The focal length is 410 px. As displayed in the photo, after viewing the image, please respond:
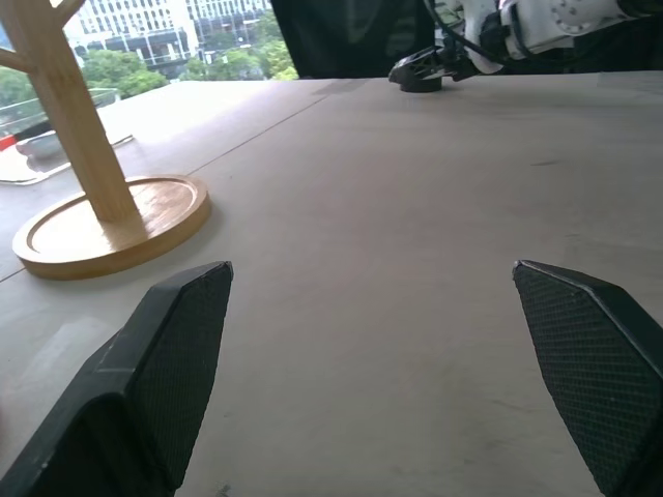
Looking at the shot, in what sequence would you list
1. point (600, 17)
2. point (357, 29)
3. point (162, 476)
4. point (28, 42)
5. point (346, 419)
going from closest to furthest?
point (162, 476)
point (346, 419)
point (28, 42)
point (600, 17)
point (357, 29)

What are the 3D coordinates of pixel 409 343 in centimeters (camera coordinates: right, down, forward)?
(3.2, 3.8, 16.7)

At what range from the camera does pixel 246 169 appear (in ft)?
1.21

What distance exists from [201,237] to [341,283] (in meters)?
0.11

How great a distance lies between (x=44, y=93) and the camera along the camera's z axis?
24.1cm

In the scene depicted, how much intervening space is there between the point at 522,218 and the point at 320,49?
77.4 centimetres

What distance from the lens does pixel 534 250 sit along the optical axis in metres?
0.21

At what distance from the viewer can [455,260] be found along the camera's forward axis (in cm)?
21.2

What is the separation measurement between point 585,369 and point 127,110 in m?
0.77

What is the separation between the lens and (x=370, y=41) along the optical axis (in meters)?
0.82

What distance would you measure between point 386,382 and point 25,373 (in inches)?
6.33

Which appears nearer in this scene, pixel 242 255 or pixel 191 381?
pixel 191 381

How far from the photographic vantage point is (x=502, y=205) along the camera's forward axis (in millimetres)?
255

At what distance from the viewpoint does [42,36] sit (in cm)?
21.9

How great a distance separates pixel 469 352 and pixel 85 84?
0.26m

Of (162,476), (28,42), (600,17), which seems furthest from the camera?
(600,17)

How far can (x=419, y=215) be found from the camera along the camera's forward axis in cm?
25.6

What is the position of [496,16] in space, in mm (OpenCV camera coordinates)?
(167, -237, 408)

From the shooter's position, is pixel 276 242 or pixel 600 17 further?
pixel 600 17

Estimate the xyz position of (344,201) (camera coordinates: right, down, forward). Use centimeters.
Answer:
(0.9, -3.4, 28.6)

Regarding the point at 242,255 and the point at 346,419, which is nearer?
the point at 346,419

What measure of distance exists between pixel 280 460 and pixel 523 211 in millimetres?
199

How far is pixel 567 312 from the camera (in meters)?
0.08
